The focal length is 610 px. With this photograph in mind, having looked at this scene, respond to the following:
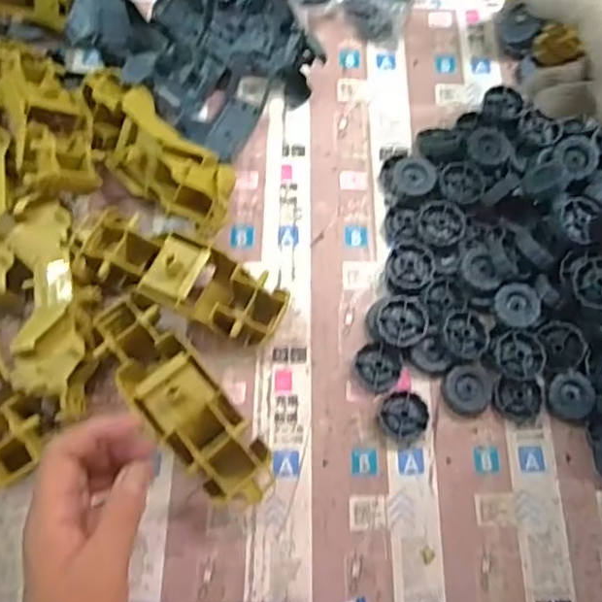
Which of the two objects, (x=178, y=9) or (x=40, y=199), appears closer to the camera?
(x=40, y=199)

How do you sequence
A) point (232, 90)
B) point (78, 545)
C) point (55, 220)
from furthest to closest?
point (232, 90) > point (55, 220) > point (78, 545)

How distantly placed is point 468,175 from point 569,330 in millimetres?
159

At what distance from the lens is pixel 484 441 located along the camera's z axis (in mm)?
474

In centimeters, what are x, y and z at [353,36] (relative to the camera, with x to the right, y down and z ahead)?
(5.3, -26.3, 59.9)

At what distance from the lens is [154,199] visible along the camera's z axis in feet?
1.717

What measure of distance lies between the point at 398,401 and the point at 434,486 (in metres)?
0.070

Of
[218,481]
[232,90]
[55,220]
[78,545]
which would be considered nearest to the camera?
[78,545]

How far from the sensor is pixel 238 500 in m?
0.427

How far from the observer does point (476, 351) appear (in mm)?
487

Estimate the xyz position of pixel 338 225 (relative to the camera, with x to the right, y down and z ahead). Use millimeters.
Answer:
(34, -66, 533)

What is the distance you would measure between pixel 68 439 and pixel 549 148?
1.489ft

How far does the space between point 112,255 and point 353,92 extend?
0.908 feet

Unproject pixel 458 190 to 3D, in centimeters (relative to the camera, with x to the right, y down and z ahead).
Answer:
(13.9, -9.7, 52.5)

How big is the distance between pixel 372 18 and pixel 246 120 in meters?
0.162

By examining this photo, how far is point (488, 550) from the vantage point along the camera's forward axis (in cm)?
44.8

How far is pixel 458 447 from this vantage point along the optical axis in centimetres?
47.2

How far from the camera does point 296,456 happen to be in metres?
0.470

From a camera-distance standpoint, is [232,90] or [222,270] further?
[232,90]

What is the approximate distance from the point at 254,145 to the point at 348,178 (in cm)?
9.1

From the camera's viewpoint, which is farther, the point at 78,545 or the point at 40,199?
the point at 40,199

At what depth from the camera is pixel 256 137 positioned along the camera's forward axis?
1.842 feet

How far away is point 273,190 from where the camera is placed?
54.2cm
